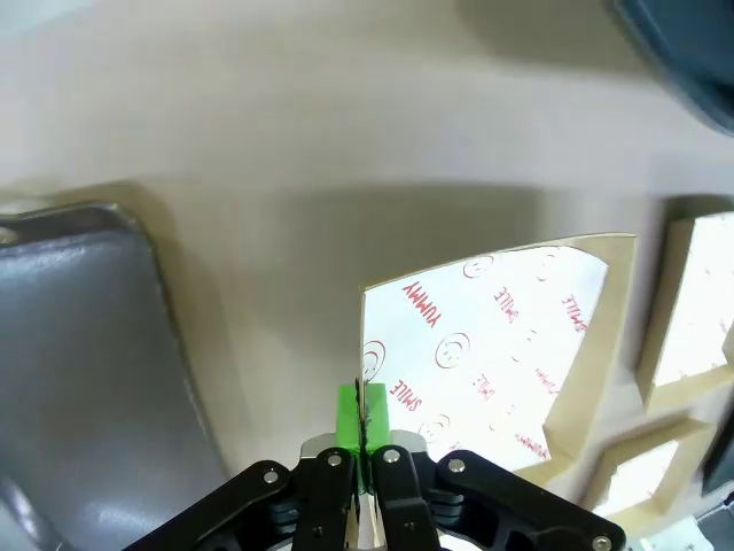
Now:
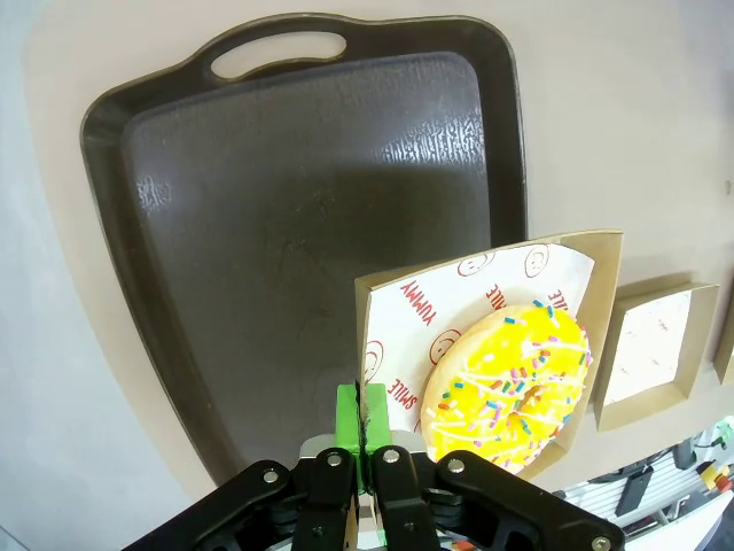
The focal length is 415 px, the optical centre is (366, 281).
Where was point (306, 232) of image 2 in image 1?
[37, 395]
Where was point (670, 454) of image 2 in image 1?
out of view
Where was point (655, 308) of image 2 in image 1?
hidden
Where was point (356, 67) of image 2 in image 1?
[38, 247]
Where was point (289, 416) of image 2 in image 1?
[77, 523]
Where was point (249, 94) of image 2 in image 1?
out of view
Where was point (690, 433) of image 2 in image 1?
out of view
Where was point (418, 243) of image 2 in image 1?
[126, 423]
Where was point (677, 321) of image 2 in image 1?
hidden
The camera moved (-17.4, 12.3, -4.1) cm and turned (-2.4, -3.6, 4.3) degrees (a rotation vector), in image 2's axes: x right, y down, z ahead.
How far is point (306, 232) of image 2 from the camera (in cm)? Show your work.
Match in image 1: (37, 395)
Lens distortion: too large to triangulate
Depth by eye ≈ 28.3 cm
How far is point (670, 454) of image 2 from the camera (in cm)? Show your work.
Match in image 1: out of view, so can't triangulate
Depth by eye ≈ 65.9 cm
